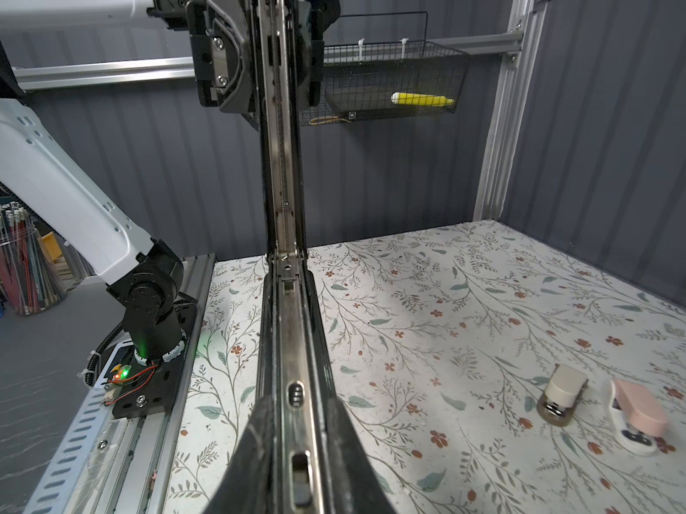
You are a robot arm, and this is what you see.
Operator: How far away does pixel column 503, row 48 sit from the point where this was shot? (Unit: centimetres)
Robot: 66.8cm
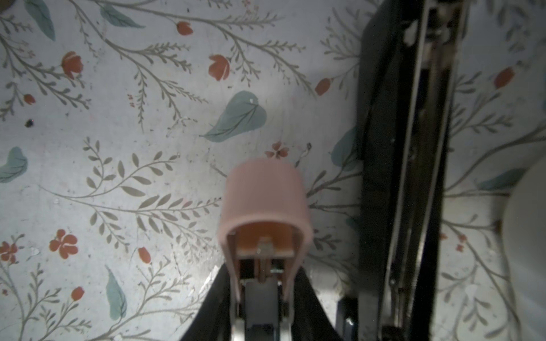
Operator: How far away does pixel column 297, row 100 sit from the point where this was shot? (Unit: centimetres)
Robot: 9.6cm
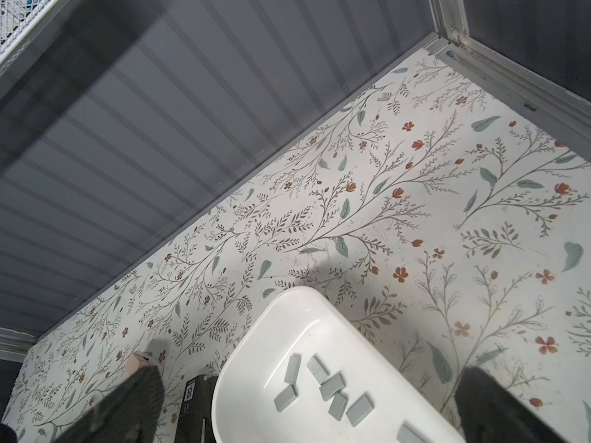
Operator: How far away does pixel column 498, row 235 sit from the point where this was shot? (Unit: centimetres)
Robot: 29.7cm
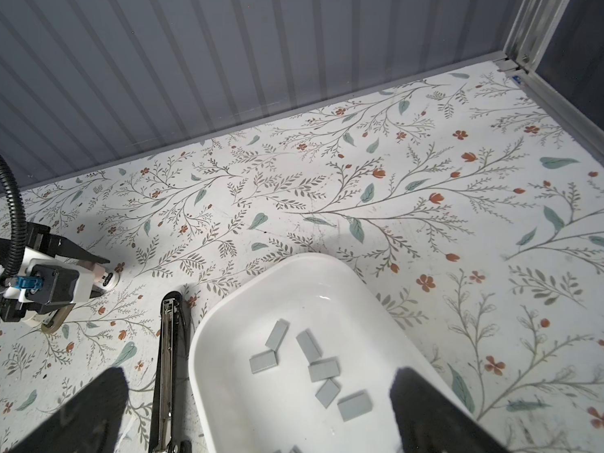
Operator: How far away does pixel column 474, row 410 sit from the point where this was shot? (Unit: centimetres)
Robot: 24.2cm
